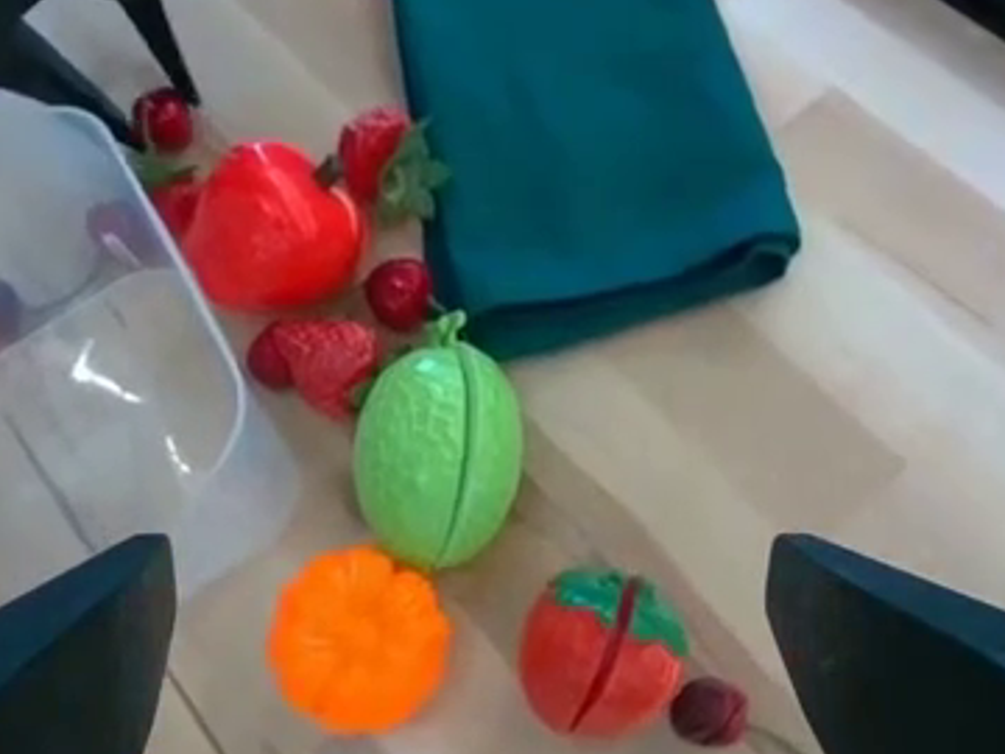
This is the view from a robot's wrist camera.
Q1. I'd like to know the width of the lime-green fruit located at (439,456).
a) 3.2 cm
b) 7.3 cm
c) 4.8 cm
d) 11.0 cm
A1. c

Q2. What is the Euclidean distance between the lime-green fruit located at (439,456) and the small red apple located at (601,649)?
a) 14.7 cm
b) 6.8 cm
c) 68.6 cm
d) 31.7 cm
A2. b

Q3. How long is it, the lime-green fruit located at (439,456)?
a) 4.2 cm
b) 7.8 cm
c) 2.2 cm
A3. b

